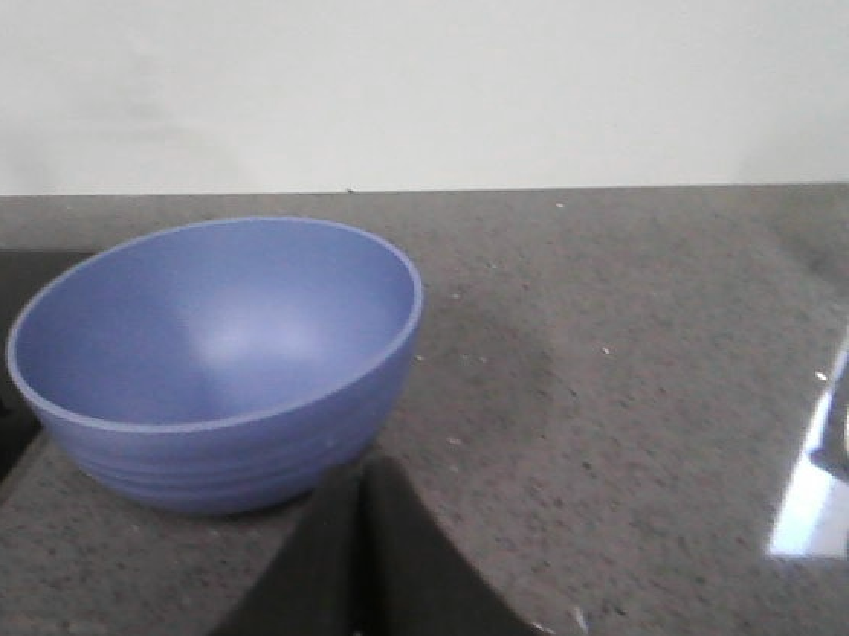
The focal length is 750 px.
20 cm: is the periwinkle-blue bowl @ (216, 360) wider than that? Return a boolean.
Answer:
False
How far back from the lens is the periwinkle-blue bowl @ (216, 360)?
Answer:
34.5 cm.
